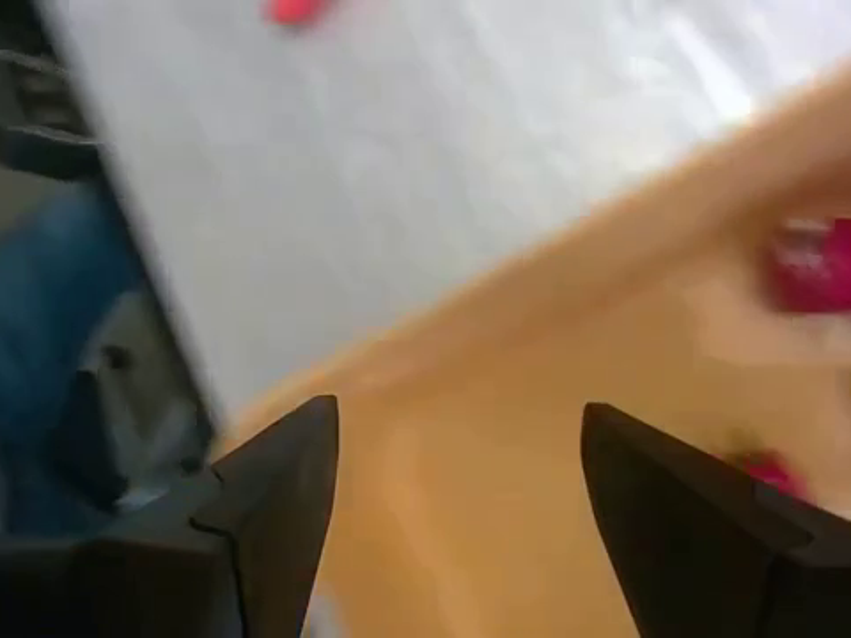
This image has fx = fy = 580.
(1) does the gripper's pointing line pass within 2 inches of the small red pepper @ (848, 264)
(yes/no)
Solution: no
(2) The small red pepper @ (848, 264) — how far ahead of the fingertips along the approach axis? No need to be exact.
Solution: 4 centimeters
